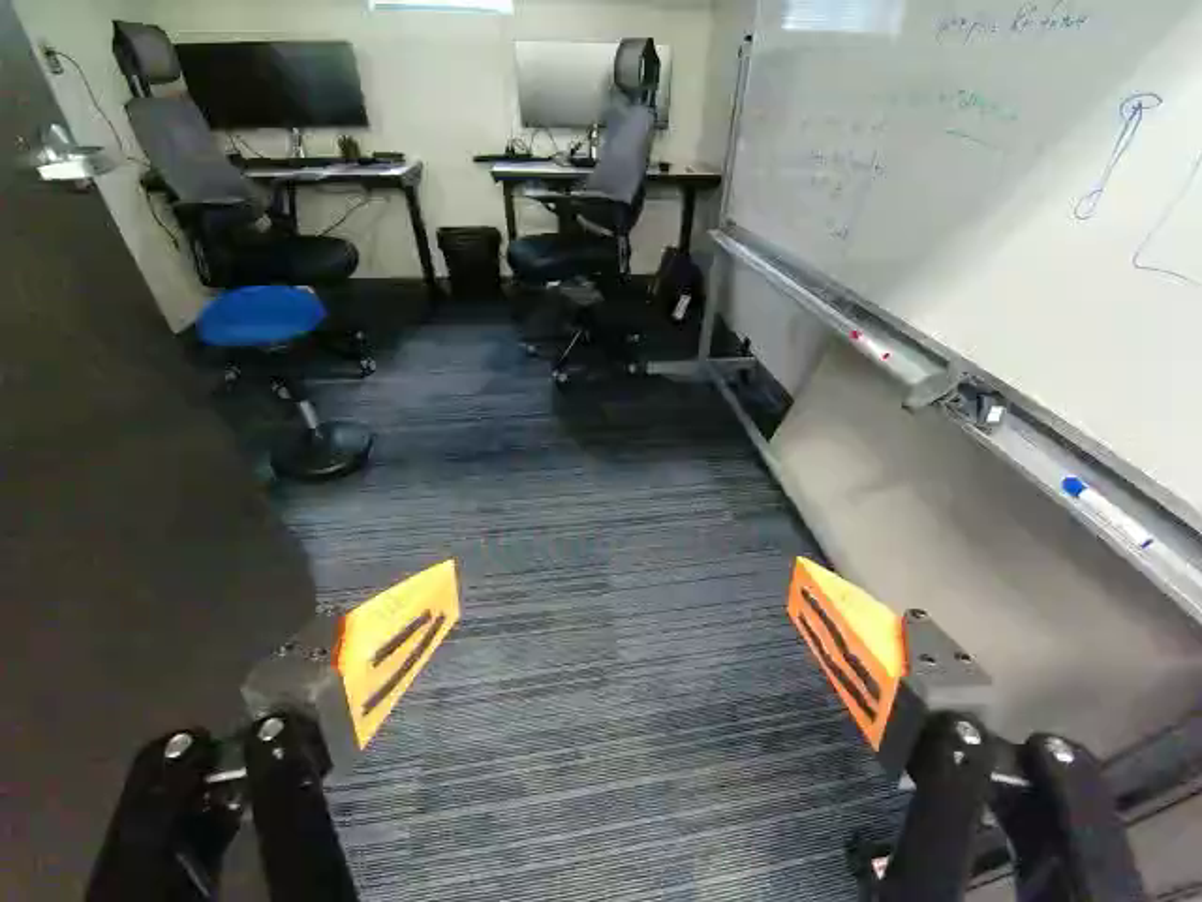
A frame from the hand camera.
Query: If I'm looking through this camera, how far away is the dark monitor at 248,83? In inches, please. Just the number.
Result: 83.7
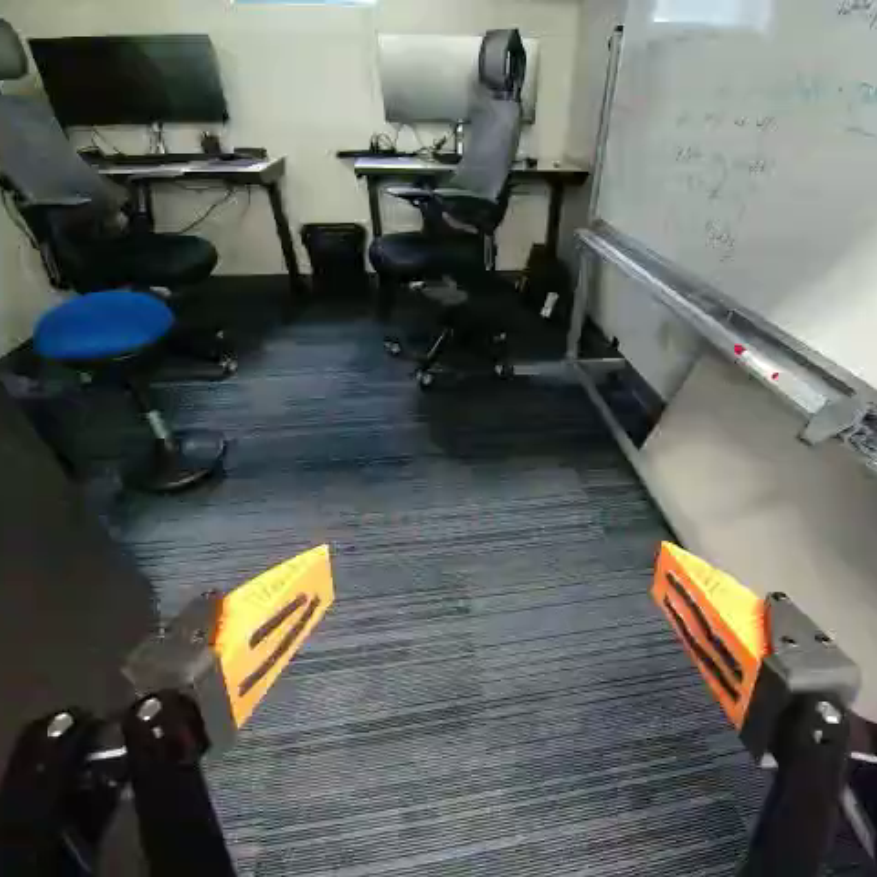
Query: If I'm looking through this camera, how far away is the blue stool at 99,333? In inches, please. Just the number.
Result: 43.6
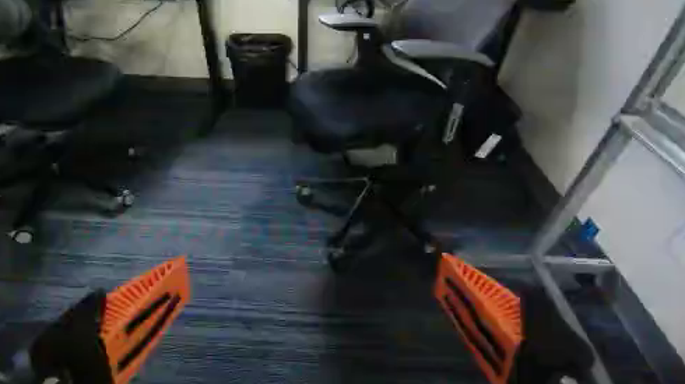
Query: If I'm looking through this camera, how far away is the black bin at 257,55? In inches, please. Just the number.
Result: 76.2
